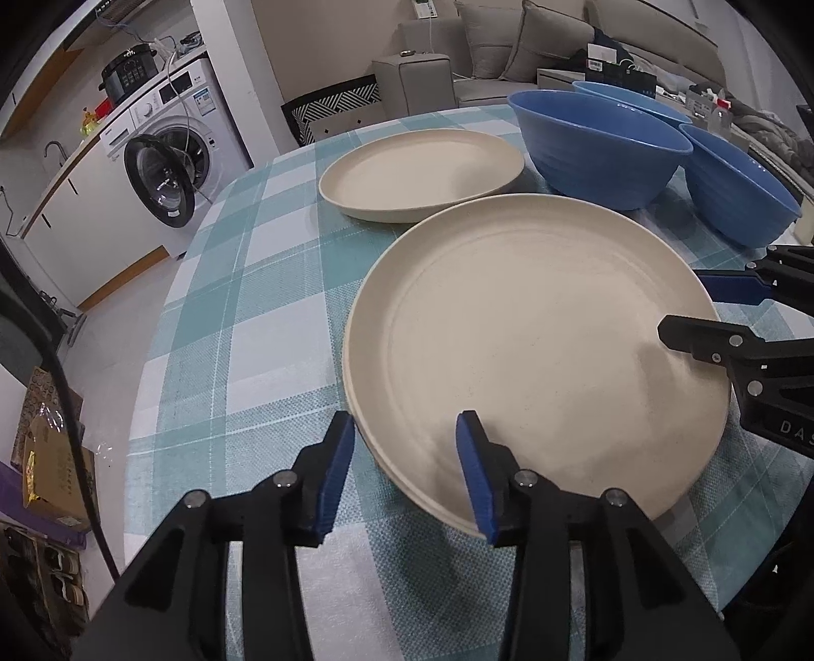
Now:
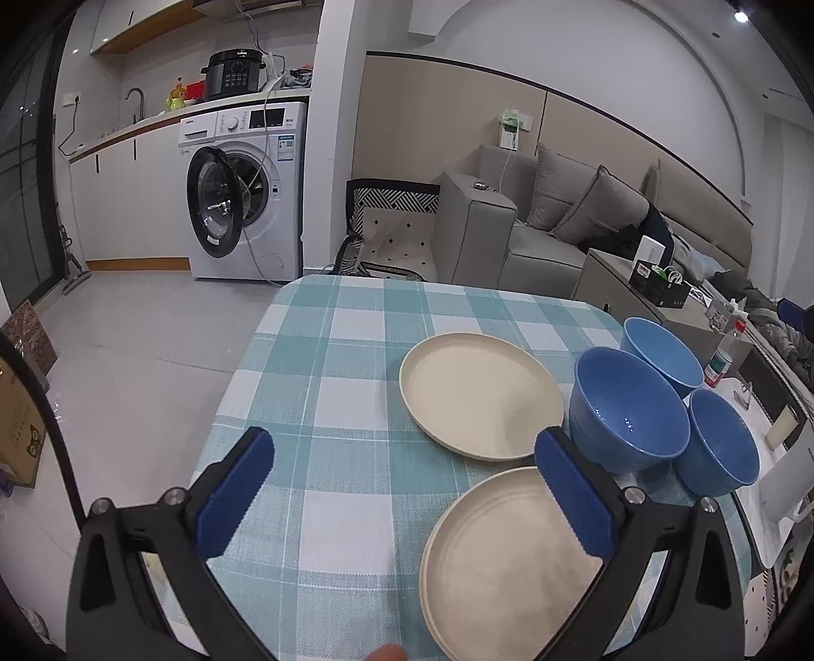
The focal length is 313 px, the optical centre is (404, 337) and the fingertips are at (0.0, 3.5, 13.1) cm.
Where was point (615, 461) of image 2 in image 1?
[617, 185]
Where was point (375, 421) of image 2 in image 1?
[306, 236]
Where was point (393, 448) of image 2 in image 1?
[325, 250]
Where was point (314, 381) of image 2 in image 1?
[246, 235]
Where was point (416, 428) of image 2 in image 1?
[350, 223]
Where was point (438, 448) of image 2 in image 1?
[376, 229]
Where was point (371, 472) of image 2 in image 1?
[301, 279]
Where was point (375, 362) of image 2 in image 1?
[306, 195]
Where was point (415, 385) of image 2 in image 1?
[344, 189]
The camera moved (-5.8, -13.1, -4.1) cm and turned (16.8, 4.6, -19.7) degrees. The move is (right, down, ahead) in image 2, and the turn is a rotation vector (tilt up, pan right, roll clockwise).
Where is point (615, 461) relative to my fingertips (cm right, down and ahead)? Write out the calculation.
In image 1: (617, 185)
Lens distortion: too large to triangulate
Estimated depth ≈ 23.6 cm
Right of the camera ≈ 20.6 cm
Down from the camera ≈ 12.1 cm
Offset = (right, down, depth) - fingertips = (20.6, 12.1, 23.6) - (0.0, 3.5, 13.1) = (20.6, 8.6, 10.5) cm
Would the fingertips close on that exact spot? no
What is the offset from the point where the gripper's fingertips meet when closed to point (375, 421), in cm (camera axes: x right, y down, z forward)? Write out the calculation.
In image 1: (306, 236)
Lens distortion: too large to triangulate
Estimated depth ≈ 31.9 cm
Right of the camera ≈ -3.0 cm
Down from the camera ≈ 8.8 cm
Offset = (right, down, depth) - fingertips = (-3.0, 8.8, 31.9) - (0.0, 3.5, 13.1) = (-3.0, 5.3, 18.8) cm
Would the fingertips close on that exact spot? no
